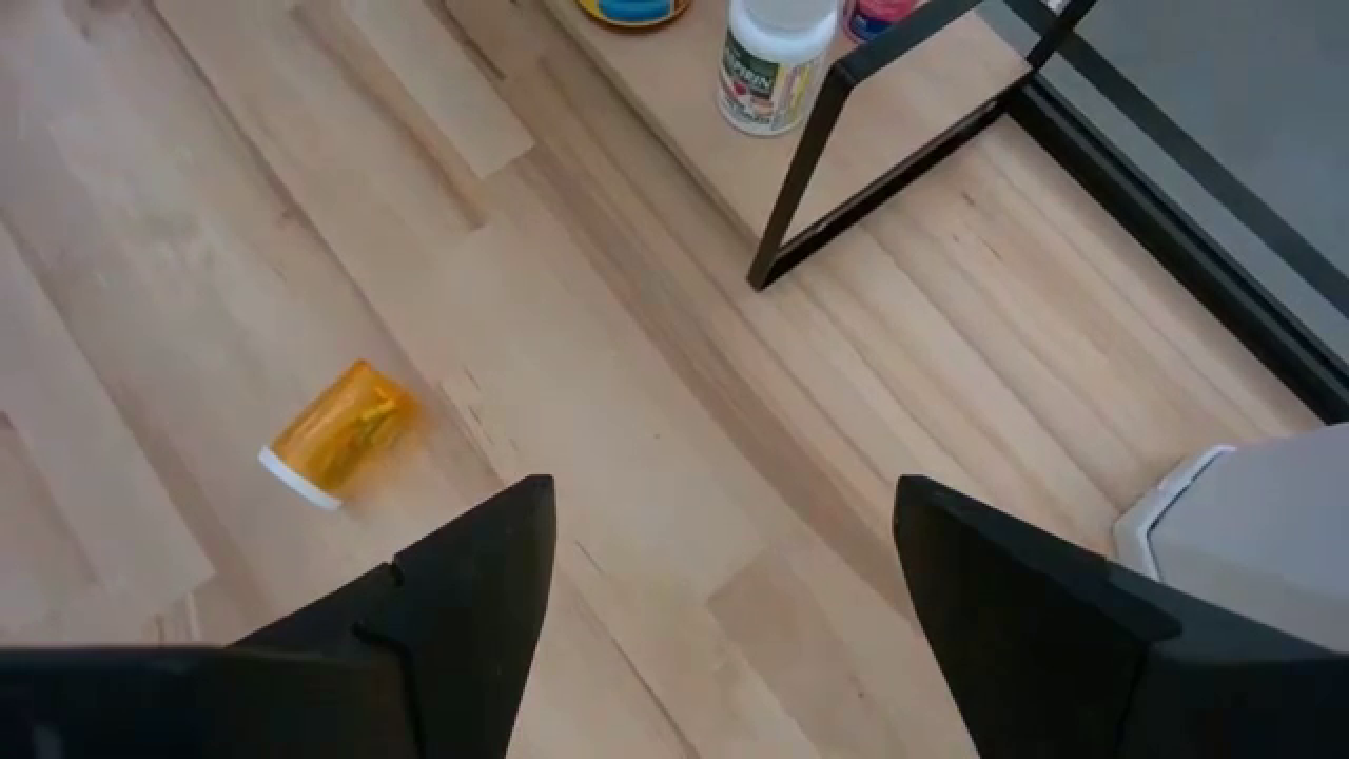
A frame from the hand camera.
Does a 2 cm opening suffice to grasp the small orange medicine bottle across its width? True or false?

False.

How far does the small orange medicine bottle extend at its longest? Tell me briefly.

Probably 6.8 cm.

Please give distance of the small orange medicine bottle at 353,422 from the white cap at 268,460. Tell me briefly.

Approximately 4.0 cm.

